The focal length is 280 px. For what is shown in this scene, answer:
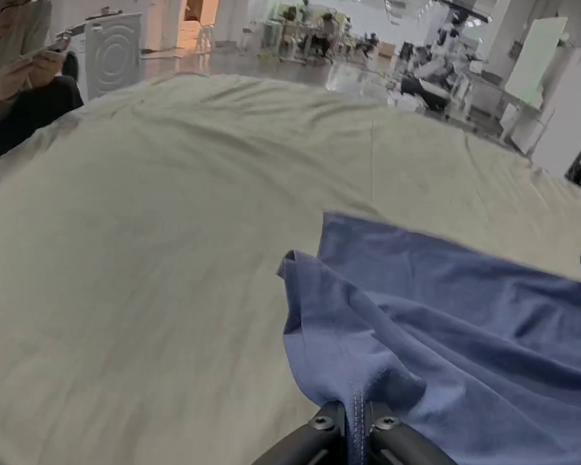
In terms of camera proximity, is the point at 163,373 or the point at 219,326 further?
the point at 219,326

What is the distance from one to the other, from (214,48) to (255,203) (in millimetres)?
6930

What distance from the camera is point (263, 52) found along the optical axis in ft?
17.388

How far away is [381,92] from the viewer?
12.087 ft

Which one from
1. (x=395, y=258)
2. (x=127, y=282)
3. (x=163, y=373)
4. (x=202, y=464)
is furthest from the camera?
(x=395, y=258)

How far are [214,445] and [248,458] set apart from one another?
23 millimetres

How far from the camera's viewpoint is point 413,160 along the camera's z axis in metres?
0.506

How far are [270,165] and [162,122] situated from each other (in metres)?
0.298

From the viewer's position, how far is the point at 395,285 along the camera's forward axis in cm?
24.2

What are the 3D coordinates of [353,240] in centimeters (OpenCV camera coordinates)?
(6.5, 0.8, 29.1)

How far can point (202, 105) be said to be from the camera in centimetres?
62.4

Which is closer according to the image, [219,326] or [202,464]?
[202,464]

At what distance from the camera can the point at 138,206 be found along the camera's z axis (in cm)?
31.8

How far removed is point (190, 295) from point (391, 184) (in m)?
0.325

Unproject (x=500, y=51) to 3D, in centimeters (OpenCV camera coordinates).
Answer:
(359.1, -369.8, 370.6)

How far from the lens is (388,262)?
26.6 cm

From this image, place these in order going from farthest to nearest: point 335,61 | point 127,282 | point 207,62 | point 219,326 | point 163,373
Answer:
1. point 335,61
2. point 207,62
3. point 127,282
4. point 219,326
5. point 163,373

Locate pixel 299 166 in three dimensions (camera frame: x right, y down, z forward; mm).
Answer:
(10, -98, 416)

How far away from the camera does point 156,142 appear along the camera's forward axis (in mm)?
454

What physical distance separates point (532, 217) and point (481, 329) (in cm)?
42.1

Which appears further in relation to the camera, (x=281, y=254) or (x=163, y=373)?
(x=281, y=254)

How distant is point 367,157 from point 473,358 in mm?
379

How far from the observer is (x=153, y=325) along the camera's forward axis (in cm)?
20.3
